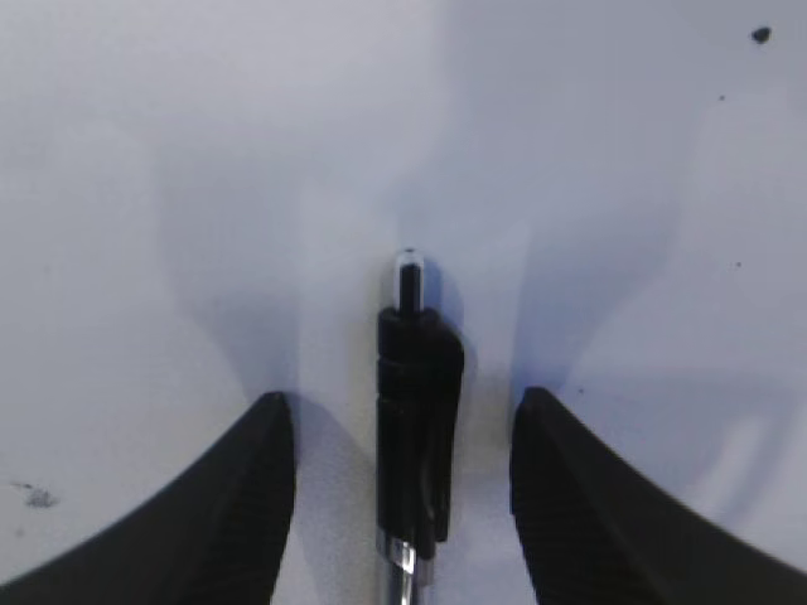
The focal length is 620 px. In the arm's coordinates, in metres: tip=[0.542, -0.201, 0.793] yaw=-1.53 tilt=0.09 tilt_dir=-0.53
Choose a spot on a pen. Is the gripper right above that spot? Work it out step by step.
Pen: pixel (416, 416)
Going straight down, the gripper lands at: (400, 408)
Error right in the image ≈ 0.002 m
Error up in the image ≈ 0.003 m
Image right, in the arm's axes = (cos(yaw), sin(yaw)) = (cos(-1.53), sin(-1.53)) = (0.041, -0.999)
Image up, in the arm's axes = (-sin(yaw), cos(yaw)) = (0.999, 0.041)
Move = error right · image right + error up · image up = 0.002 · (0.041, -0.999) + 0.003 · (0.999, 0.041) = (0.003, -0.002) m
Target = tip + move = (0.542, -0.201) + (0.003, -0.002) = (0.545, -0.203) m
Distance to move = √(0.003² + (-0.002)²) = 0.004 m
Lined up (within 0.02 m)? 0.004 < 0.02, so yes
